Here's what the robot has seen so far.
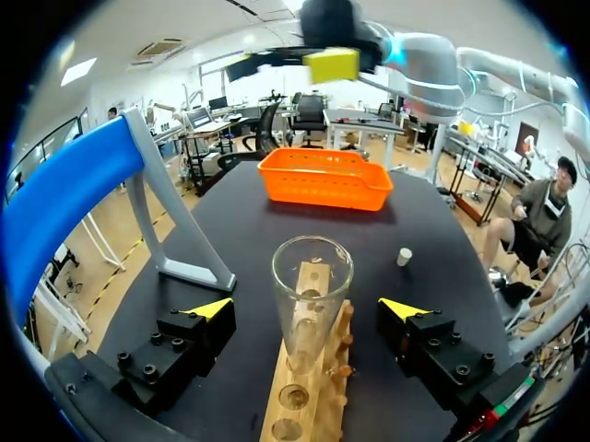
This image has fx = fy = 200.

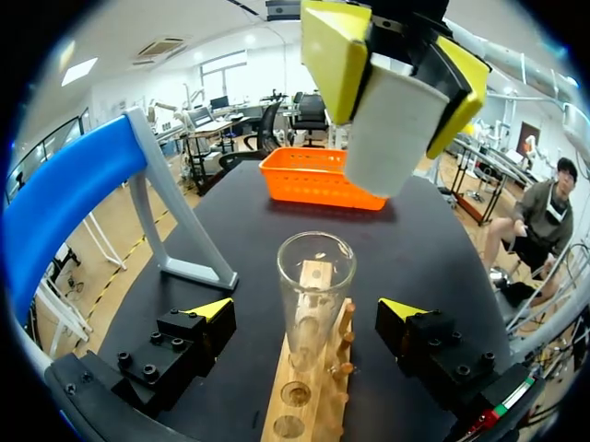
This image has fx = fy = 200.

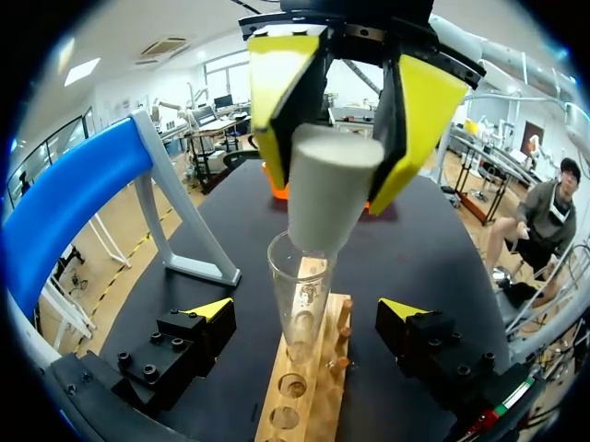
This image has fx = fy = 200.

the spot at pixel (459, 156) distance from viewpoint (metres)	3.5
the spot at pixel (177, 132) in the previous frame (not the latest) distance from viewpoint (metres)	2.2
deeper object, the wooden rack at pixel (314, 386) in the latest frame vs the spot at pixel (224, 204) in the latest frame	spot at pixel (224, 204) in the latest frame
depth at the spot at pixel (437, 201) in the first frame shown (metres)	0.5
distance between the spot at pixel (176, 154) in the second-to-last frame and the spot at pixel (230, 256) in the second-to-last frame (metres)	4.8
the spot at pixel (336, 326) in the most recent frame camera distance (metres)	0.2
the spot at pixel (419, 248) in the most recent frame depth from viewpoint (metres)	0.3
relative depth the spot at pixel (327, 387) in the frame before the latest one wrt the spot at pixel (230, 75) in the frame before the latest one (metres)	-3.8
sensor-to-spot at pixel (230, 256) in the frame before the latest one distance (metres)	0.3
